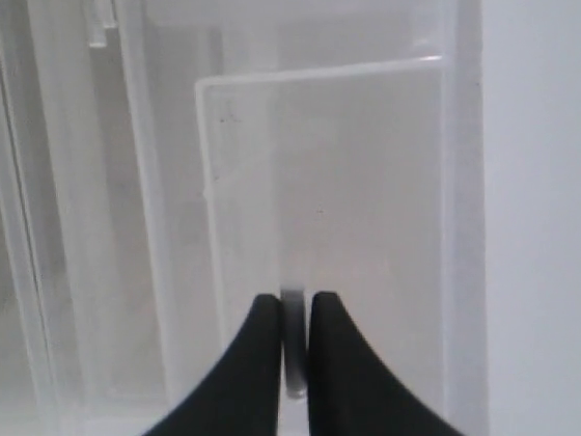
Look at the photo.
Operator: What's the straight distance from the point at (38,157) over to the point at (555,143) in centimeters? A rough figure will do. Just the number.
Robot: 18
Operator: In this picture, how far from the camera is the point at (517,240) in centimeters? A rough figure will do. Just the number.
Robot: 18
Operator: is the point at (38,157) nearer to camera compared to the point at (555,143)
Robot: no
Operator: The point at (344,373) is how far from the camera in centimeters? A rough figure will do. Just the number.
Robot: 8
Operator: If I'm looking through this camera, how far away is the point at (337,91) in centimeters? A rough figure will do. Just the number.
Robot: 17
Operator: how far is it the point at (528,351) to the point at (517,240)
(Unit: centimeters) A rough figure will do. Just the number.
Robot: 4
Operator: Work out how far the point at (386,333) is from the camera's viewpoint. (Unit: centimeters) A rough figure will do. Just the number.
Robot: 19
